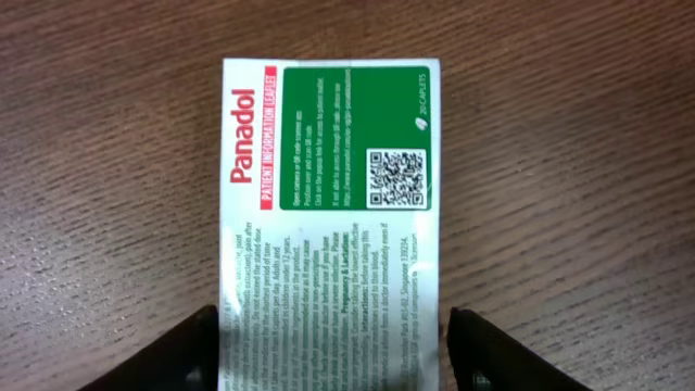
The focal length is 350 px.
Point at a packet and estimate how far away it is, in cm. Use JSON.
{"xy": [331, 130], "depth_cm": 7.8}
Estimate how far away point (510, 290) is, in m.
0.107
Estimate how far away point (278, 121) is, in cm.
7.8
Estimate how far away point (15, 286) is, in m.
0.102
